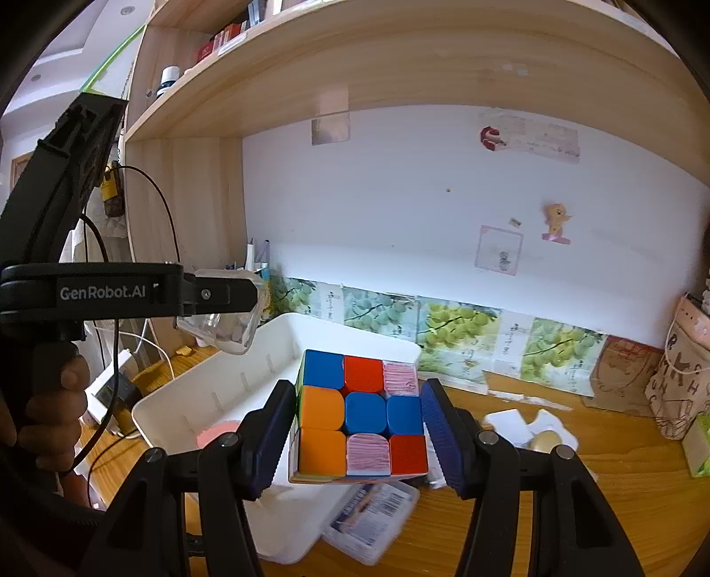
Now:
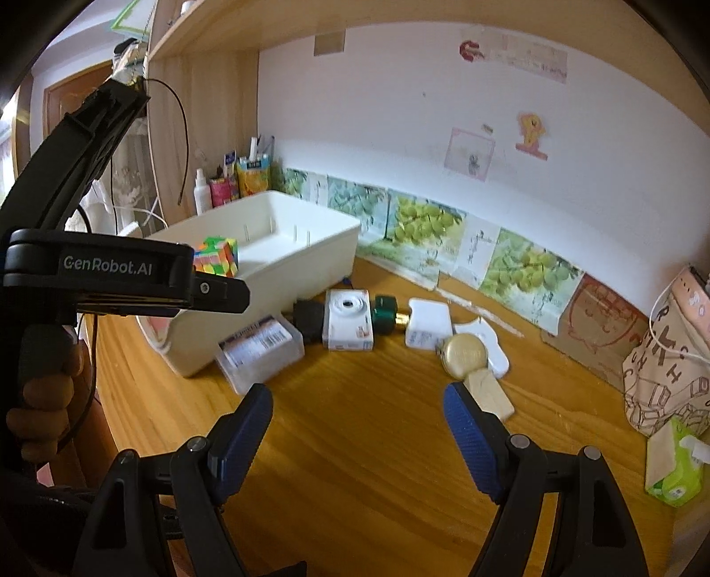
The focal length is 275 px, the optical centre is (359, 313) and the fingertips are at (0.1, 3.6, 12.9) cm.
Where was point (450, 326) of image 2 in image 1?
[526, 429]
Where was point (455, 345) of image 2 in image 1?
[542, 444]
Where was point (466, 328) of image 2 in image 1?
[538, 424]
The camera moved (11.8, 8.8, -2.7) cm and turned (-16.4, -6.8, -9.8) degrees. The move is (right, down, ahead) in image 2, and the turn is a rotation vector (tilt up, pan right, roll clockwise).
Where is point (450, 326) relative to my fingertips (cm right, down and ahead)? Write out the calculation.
Match in image 1: (526, 429)
Lens distortion: too large to triangulate
Estimated depth ≈ 30.8 cm
Right of the camera ≈ 10.6 cm
Down from the camera ≈ 1.5 cm
Offset = (right, down, depth) − fingertips = (10.6, 1.5, 30.8) − (0.1, 3.6, 12.9) = (10.5, -2.1, 17.9) cm
Would closing now pinch that exact spot? no
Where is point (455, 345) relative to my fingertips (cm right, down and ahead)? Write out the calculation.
Match in image 1: (542, 444)
Lens distortion: too large to triangulate
Estimated depth ≈ 28.6 cm
Right of the camera ≈ 10.5 cm
Down from the camera ≈ 3.4 cm
Offset = (right, down, depth) − fingertips = (10.5, 3.4, 28.6) − (0.1, 3.6, 12.9) = (10.4, -0.2, 15.7) cm
Would closing now pinch that exact spot? no
